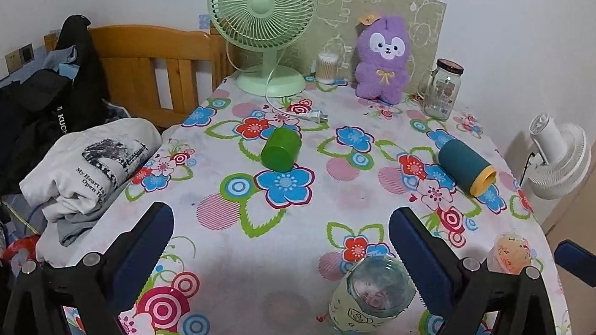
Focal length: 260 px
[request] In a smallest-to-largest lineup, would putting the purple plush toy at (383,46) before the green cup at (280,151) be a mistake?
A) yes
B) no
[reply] A) yes
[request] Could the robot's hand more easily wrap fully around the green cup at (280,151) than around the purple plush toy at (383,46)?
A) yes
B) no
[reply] A) yes
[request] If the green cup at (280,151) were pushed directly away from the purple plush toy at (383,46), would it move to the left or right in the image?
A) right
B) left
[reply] B) left
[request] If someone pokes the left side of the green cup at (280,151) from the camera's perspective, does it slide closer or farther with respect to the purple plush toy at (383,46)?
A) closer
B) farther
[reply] A) closer
